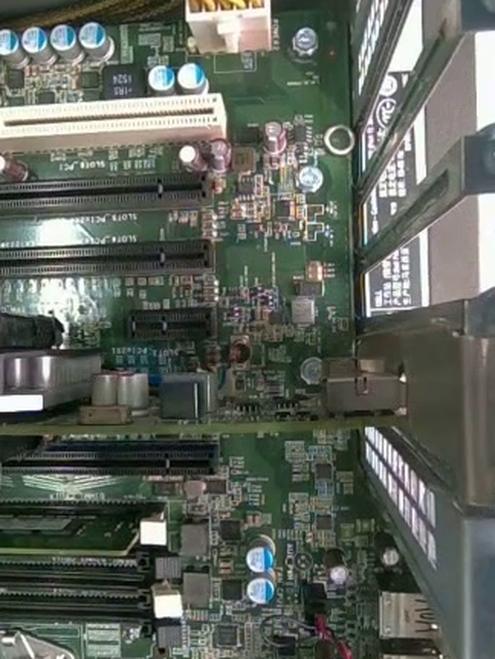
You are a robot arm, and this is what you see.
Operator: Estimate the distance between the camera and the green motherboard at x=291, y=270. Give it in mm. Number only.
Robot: 185
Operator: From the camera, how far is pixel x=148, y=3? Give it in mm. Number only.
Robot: 180
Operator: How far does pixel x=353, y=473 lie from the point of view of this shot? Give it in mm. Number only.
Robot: 183
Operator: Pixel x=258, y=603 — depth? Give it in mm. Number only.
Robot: 176
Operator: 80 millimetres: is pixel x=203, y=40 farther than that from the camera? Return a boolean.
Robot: True
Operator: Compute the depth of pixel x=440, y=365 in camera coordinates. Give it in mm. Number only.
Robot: 87
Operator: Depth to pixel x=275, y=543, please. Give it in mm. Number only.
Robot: 185
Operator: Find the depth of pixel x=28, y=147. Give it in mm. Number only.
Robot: 183
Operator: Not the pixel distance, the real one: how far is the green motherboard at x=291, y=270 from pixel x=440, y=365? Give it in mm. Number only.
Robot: 101
